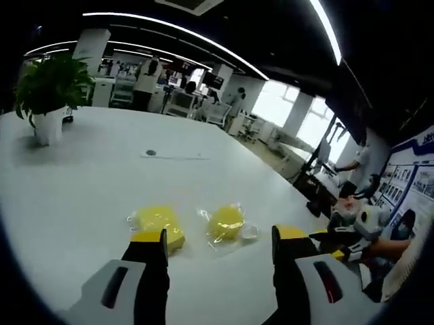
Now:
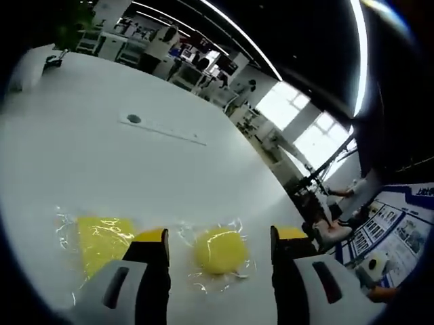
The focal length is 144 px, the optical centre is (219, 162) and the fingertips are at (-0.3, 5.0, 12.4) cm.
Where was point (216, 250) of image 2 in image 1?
[225, 222]
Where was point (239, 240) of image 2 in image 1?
[240, 214]
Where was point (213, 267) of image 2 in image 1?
[224, 232]
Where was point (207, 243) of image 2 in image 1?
[218, 218]
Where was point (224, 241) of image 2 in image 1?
[229, 215]
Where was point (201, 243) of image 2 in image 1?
[214, 218]
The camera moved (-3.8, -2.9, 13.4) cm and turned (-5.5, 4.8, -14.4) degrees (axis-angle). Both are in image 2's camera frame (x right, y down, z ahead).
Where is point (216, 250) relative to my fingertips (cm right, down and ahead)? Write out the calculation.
In image 1: (225, 222)
Lens distortion: too large to triangulate
Depth by eye ≈ 17.7 cm
Right of the camera ≈ -0.4 cm
Down from the camera ≈ 12.6 cm
From the fingertips = (right, down, depth) − fingertips = (-0.4, 12.6, 17.7) − (-0.3, 5.0, 12.4) = (-0.1, 7.6, 5.3) cm
Would closing now pinch that exact spot? no
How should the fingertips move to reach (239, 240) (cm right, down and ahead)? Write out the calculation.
In image 1: (240, 214)
Lens distortion: too large to triangulate
Depth by eye ≈ 21.5 cm
Right of the camera ≈ 3.3 cm
Down from the camera ≈ 13.0 cm
From the fingertips = (right, down, depth) − fingertips = (3.3, 13.0, 21.5) − (-0.3, 5.0, 12.4) = (3.6, 8.0, 9.1) cm
Would closing now pinch that exact spot? no
